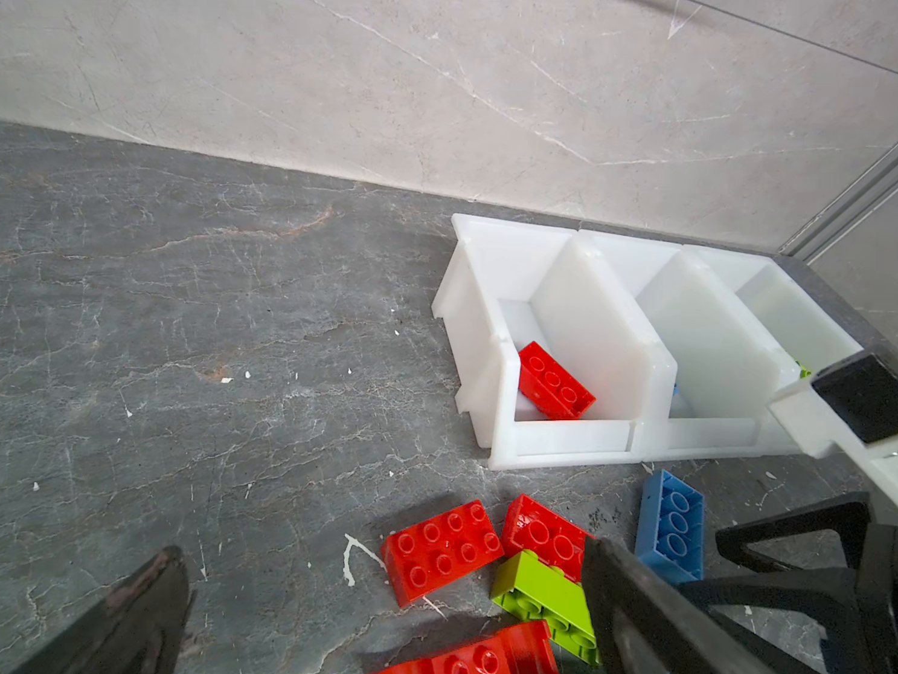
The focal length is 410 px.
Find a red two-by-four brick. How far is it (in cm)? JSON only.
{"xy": [445, 547], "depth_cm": 22.7}
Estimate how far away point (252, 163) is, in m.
0.442
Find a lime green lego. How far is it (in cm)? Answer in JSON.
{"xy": [534, 590], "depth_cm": 21.0}
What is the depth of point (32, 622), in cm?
18.3
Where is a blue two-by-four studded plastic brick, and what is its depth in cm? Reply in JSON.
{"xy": [671, 524], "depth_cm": 26.8}
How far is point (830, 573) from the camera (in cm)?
17.9
